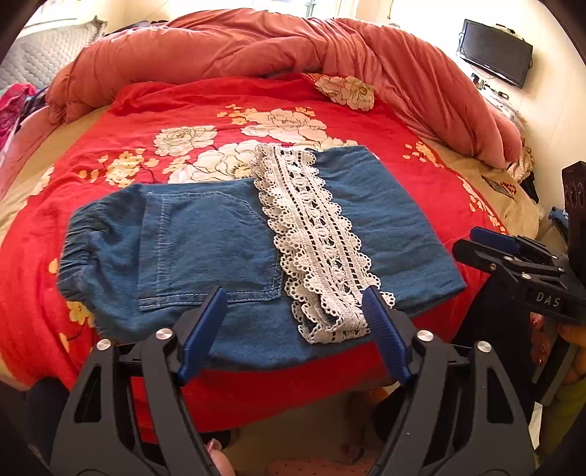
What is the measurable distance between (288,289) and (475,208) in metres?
0.358

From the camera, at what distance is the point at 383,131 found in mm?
459

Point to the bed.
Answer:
[520,205]

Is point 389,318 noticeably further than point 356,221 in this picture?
No

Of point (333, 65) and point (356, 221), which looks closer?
point (356, 221)

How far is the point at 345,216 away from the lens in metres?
0.206

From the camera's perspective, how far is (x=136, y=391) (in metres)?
0.105

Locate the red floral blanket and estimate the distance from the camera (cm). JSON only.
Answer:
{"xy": [220, 99], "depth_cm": 45.3}

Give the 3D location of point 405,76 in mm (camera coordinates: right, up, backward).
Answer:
(337, 468, -490)

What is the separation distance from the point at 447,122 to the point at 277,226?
624mm

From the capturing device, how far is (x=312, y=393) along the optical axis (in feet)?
0.512

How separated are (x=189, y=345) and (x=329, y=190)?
19.7 cm

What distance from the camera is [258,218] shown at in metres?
0.199

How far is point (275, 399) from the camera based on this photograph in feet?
0.470

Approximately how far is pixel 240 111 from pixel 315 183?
31.8 centimetres

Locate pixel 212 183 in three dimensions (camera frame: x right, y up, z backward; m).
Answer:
(-0.077, 0.048, -0.205)

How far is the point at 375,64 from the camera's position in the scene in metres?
0.520

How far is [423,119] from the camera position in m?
0.526

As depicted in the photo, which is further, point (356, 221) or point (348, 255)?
point (356, 221)
